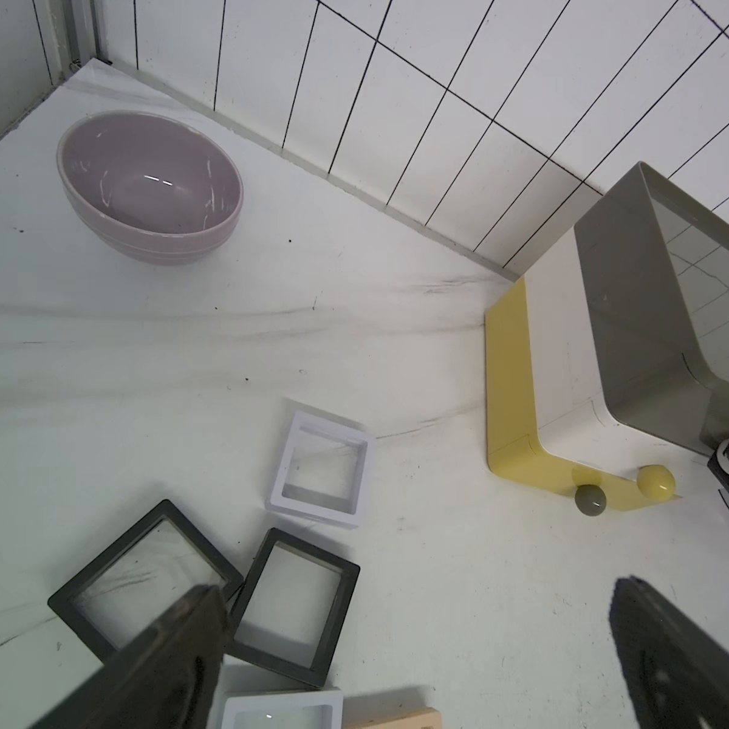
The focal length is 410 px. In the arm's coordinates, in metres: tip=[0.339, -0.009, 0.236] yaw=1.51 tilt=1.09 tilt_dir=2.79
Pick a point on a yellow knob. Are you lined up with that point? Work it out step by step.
Yellow knob: at (657, 480)
Where the gripper would land if lowered vertically: (239, 619)
Error right in the image ~ 0.291 m
Error up in the image ~ 0.094 m
Image right, in the arm's axes = (cos(yaw), sin(yaw)) = (cos(1.51), sin(1.51)) = (0.061, 0.998)
Image up, in the arm's axes = (-sin(yaw), cos(yaw)) = (-0.998, 0.061)
Move = error right * image right + error up * image up = 0.291 * (0.061, 0.998) + 0.094 * (-0.998, 0.061) = (-0.076, 0.296) m
New position = tip + move = (0.339, -0.009) + (-0.076, 0.296) = (0.263, 0.287) m
Distance to move = sqrt((-0.076)**2 + 0.296**2) = 0.306 m
Lined up (within 0.02 m)? 0.306 >= 0.02, so no
